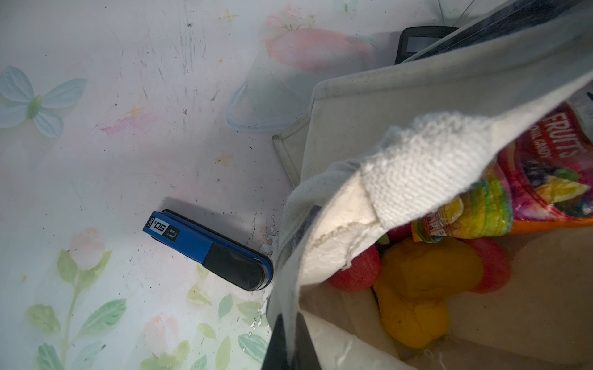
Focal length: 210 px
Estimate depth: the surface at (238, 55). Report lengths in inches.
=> 12.5 in
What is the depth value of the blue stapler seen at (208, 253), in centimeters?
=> 21.6 cm
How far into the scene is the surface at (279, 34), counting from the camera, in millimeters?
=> 332 mm
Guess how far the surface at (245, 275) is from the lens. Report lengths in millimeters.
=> 209 mm
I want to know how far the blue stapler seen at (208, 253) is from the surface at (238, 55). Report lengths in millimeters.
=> 279 mm
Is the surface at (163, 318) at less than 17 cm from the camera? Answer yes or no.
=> no
